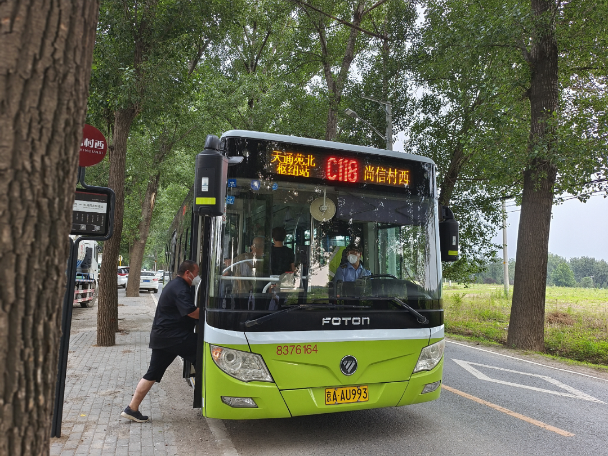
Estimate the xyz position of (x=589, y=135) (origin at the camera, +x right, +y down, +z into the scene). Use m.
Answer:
(6.47, -2.10, 10.60)

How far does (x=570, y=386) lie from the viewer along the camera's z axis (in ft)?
24.3

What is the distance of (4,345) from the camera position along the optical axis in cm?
165

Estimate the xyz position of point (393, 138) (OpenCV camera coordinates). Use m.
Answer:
(4.00, -3.97, 20.81)

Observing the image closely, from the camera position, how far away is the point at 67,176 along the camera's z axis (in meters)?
1.85

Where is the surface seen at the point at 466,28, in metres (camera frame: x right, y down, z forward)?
(4.27, -5.23, 12.24)

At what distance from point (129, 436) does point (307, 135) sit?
18798 mm

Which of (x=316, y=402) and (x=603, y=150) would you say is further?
(x=603, y=150)

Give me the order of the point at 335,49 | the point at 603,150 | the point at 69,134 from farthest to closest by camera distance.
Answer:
1. the point at 335,49
2. the point at 603,150
3. the point at 69,134

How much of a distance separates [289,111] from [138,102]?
12.5m

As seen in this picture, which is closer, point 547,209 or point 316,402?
point 316,402

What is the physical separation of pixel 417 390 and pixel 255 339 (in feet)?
5.93

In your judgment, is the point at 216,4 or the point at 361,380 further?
the point at 216,4

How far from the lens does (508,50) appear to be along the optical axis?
11.7 m

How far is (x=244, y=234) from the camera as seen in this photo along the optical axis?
4266 mm

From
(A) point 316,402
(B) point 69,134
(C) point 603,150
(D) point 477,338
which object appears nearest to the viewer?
(B) point 69,134

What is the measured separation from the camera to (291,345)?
4152mm

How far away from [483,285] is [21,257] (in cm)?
7346

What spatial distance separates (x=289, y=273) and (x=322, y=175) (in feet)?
3.43

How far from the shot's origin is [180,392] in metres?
6.46

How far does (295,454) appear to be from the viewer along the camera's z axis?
429 cm

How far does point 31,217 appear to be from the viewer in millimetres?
1715

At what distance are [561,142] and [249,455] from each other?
9.34 metres
